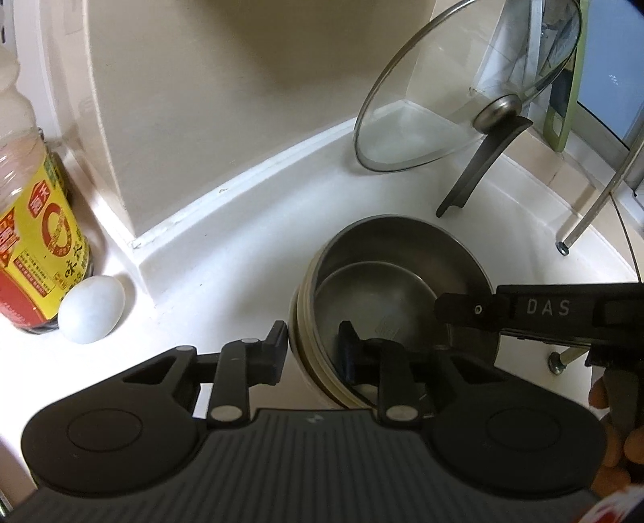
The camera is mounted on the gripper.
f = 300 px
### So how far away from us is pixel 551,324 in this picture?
The depth of pixel 551,324 is 10.1 centimetres.

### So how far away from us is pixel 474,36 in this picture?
The depth of pixel 474,36 is 31.8 centimetres.

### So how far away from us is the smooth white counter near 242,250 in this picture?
The depth of the smooth white counter near 242,250 is 26.4 centimetres.

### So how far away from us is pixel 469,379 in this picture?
The depth of pixel 469,379 is 7.6 centimetres.

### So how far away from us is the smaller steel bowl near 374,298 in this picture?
The depth of the smaller steel bowl near 374,298 is 19.3 centimetres.

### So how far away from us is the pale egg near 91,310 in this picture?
The depth of the pale egg near 91,310 is 16.7 centimetres.

